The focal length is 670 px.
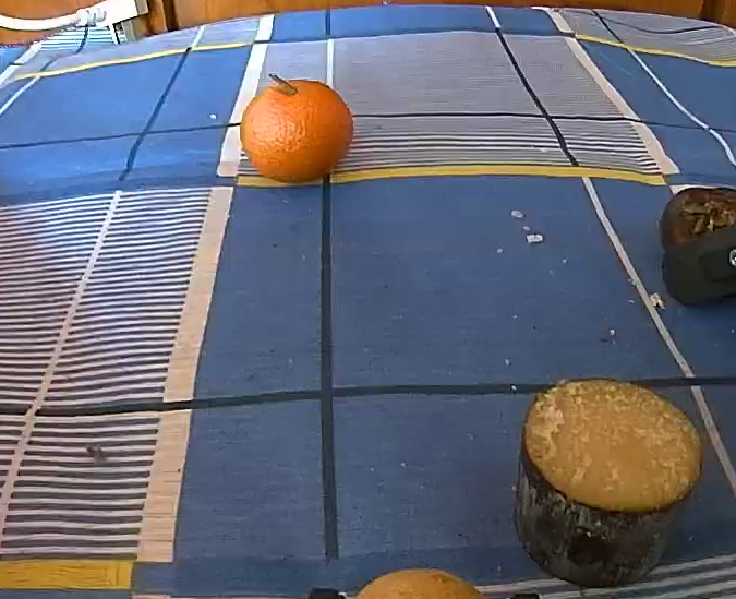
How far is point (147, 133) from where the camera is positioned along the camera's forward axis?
0.912 feet

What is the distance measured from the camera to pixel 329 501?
0.138 meters

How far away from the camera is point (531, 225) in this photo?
8.64 inches

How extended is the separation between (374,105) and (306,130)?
0.076 meters

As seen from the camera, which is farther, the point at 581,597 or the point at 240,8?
the point at 240,8

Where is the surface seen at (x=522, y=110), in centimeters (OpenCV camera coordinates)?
(6.7, -8.7, 28.8)

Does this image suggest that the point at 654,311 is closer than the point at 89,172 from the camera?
Yes

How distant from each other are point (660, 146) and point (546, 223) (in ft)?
0.297

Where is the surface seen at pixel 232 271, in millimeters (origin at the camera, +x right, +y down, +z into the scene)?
(-41, -9, 202)

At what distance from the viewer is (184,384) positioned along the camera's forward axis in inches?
6.53

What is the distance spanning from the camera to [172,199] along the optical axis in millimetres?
235

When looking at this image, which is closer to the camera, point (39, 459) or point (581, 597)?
point (581, 597)

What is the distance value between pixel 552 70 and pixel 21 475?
11.86 inches

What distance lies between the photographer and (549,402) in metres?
0.127

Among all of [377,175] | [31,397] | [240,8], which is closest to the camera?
[31,397]

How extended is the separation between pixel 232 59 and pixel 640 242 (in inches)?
9.32

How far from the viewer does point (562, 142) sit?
26.6 centimetres

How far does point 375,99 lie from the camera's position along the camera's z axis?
29.6 cm

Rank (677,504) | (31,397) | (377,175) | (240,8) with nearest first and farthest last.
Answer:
(677,504), (31,397), (377,175), (240,8)

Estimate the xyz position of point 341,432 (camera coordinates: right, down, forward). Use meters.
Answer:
(-0.006, 0.031, 0.153)

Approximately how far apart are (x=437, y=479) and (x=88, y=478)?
8.1 centimetres

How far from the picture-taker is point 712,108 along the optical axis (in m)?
0.307

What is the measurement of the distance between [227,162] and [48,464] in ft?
0.470
